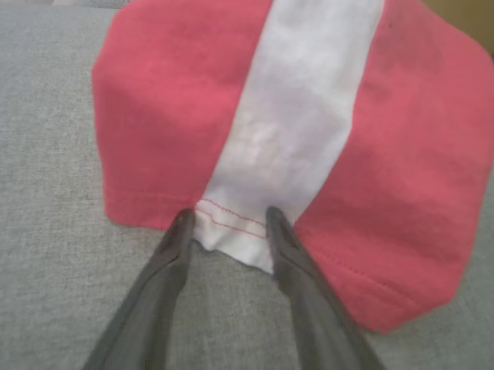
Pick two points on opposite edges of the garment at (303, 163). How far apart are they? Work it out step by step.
Actual size ≈ 14.6 cm
Opposite edges: (102, 163), (491, 163)
Size in pixels = 491 - 102 = 389 px
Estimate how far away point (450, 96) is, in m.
0.102
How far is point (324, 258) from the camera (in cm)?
9.9
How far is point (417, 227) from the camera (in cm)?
8.8
